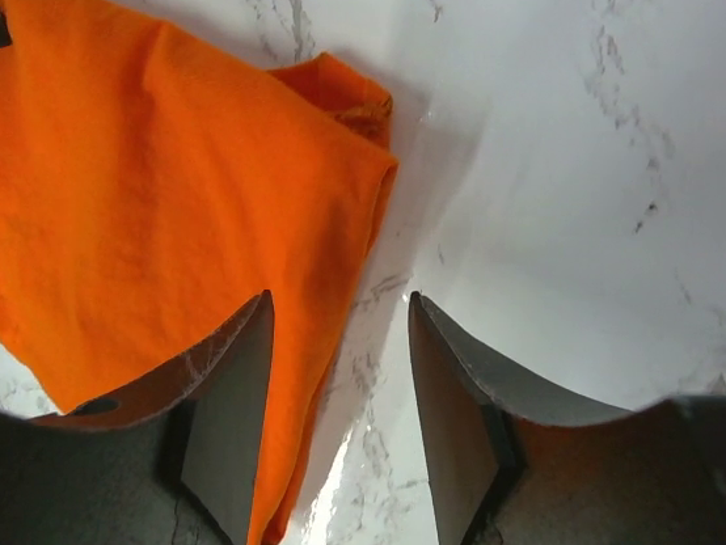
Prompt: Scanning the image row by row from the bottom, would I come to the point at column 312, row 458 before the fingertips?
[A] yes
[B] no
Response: A

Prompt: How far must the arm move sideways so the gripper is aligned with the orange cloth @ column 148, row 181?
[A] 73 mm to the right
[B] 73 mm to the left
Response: B

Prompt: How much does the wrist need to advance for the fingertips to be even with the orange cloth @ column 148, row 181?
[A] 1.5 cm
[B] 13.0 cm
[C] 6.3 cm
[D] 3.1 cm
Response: C

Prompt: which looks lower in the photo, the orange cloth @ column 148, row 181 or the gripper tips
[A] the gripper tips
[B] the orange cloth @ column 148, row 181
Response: A

